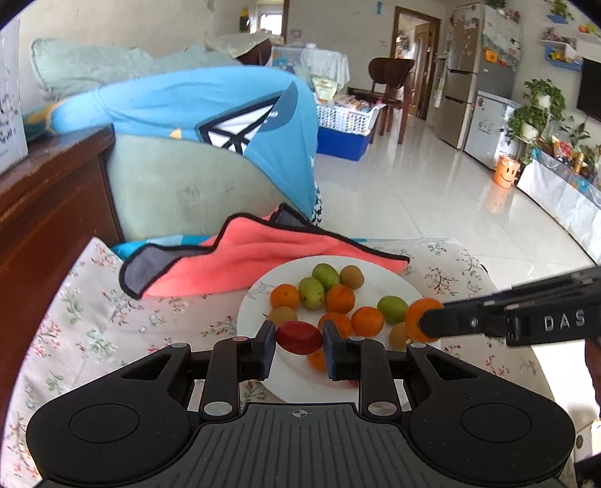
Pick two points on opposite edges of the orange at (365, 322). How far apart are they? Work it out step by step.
Actual size: about 3.2 cm
Opposite edges: (351, 322), (384, 322)
Size in the image = 384 - 351 = 33 px
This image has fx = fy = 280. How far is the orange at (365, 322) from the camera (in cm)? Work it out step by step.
Distance = focal length * actual size / size in the image = 280 * 3.2 / 33 = 27.2 cm
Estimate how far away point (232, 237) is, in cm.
34.6
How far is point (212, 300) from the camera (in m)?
0.299
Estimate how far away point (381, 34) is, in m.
3.272
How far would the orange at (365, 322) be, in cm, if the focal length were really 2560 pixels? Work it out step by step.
Distance = focal length * actual size / size in the image = 2560 * 3.2 / 33 = 248.2 cm
